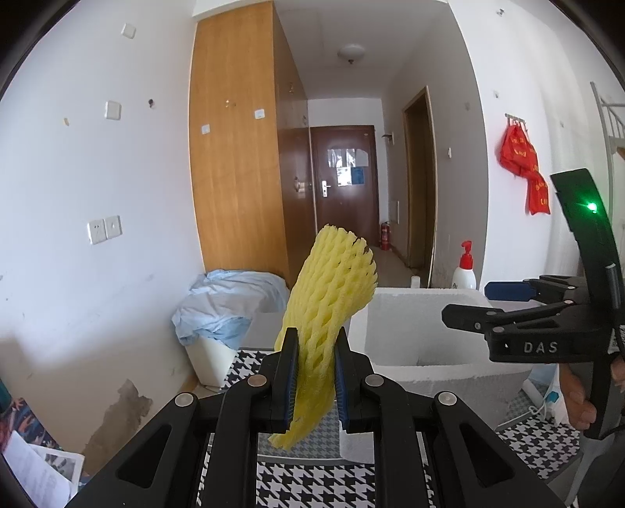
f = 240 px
1. Measure point x=252, y=174 to point x=344, y=339, straight line. Give it in meters. Tell me briefly.
It's about 1.391 m.
2. Estimate how far point x=392, y=192 lies from point x=141, y=219 in the physical scene. Give it in meters. Tell me briefly.
Looks like 3.298 m.
3. What depth would a depth sensor at the camera report for point x=344, y=339? Give it in meters. Tell me briefly.
Somewhere near 0.105 m.
4. what's the gap in depth from point x=355, y=431 to point x=392, y=192
Give it in meters. Tell me briefly.
It's 3.286 m farther away.
5. How far into the scene is point x=141, y=219, counting from the camera? Give it in meters. Tell me briefly.
Point x=141, y=219 sits about 0.903 m away.
6. Is distance camera to point x=425, y=285 smaller than 4 m? Yes or no?
yes
